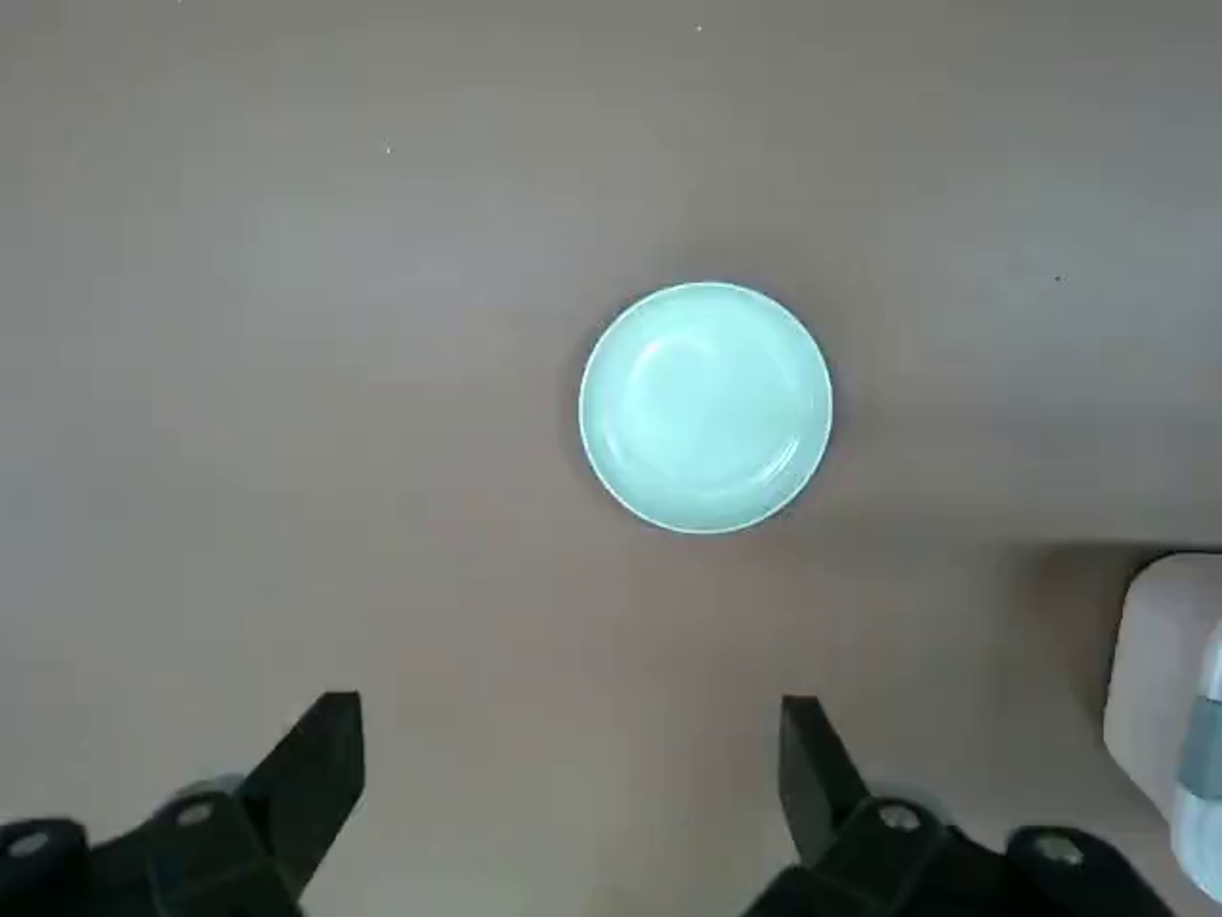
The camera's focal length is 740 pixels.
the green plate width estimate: 8 inches
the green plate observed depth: 24 inches
